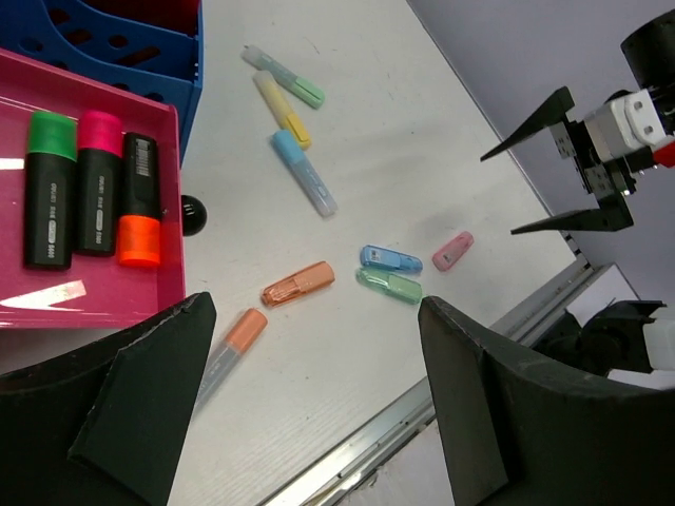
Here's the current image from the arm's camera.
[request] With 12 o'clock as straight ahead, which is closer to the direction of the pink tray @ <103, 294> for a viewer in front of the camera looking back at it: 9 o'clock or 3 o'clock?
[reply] 3 o'clock
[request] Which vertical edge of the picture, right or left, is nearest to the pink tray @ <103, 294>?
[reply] left
